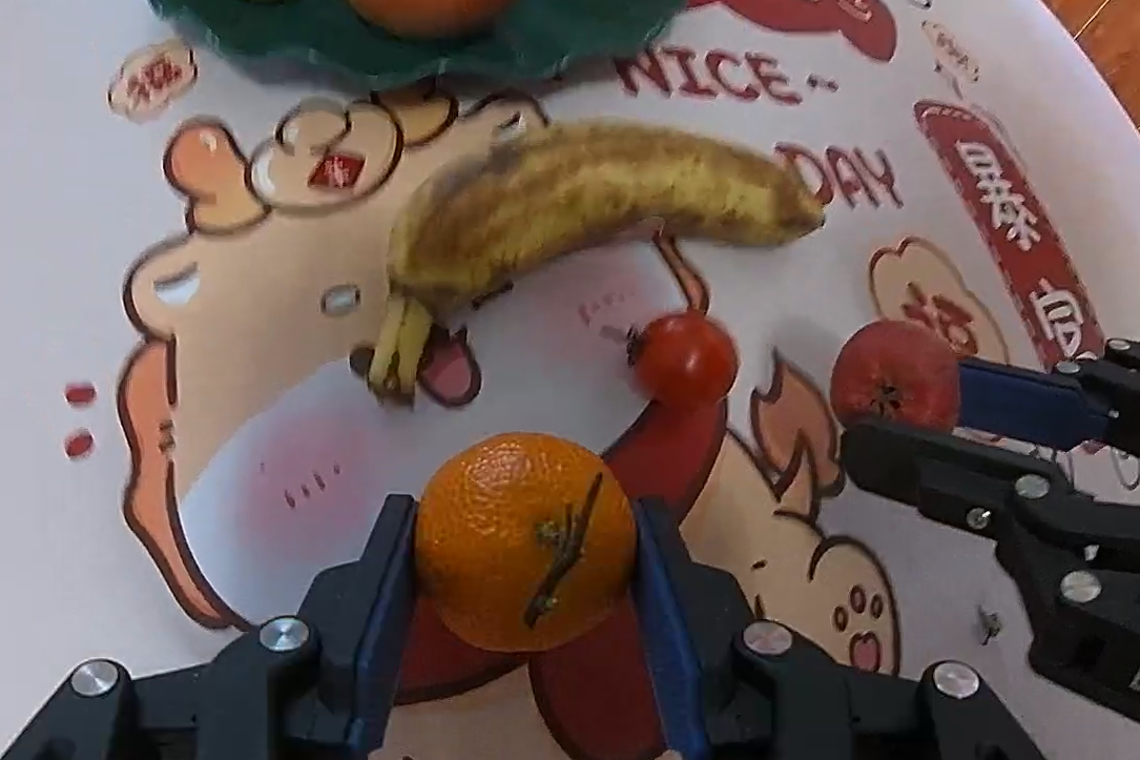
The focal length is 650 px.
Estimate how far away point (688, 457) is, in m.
0.176
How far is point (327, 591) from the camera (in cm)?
8.9
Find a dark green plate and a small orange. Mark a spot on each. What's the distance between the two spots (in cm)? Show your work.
Dark green plate: at (557, 21), depth ≈ 23.3 cm
Small orange: at (527, 524), depth ≈ 9.7 cm
Gap in the image plane ≈ 15.8 cm
Depth gap = 23.3 − 9.7 = 13.6 cm
Distance = √(gap in the image plane² + depth gap²) = √(15.8² + 13.6²) = 20.8 cm
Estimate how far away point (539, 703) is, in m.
0.142
